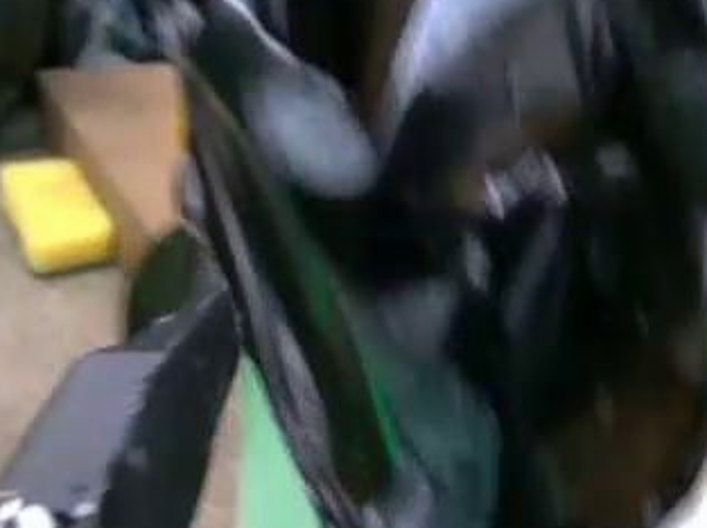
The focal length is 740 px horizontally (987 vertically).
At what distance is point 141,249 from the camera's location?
606 mm

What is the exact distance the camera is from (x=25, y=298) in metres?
0.599

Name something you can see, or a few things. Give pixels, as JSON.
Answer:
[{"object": "bag", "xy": [482, 330]}]

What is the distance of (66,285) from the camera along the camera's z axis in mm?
622

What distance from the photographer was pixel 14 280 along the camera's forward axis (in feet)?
2.006

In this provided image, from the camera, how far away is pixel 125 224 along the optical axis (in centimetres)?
62.4
